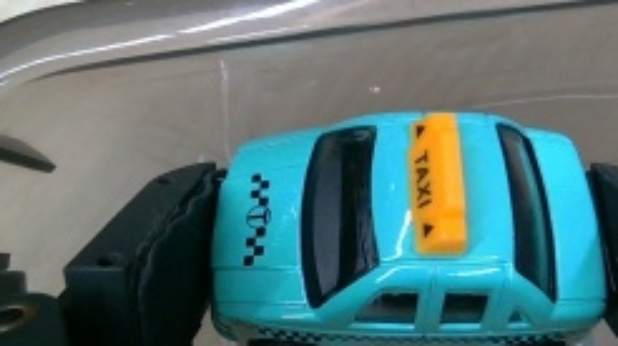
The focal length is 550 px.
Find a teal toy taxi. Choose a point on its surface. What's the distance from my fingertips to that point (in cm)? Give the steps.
Where the fingertips would meet: at (403, 209), depth ≈ 11.4 cm
Teal toy taxi: at (405, 239), depth ≈ 7.6 cm
Forward = object depth - fingertip depth = 7.6 - 11.4 = -3.8 cm
Right of the fingertips ≈ -0.3 cm
Down from the fingertips ≈ 0.2 cm
Straight-line distance = √(forward² + right² + down²) = √((-3.8)² + (-0.3)² + 0.2²) = 3.8 cm
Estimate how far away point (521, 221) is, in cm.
8.1
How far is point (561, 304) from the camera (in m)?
0.079
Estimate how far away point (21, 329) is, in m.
0.062
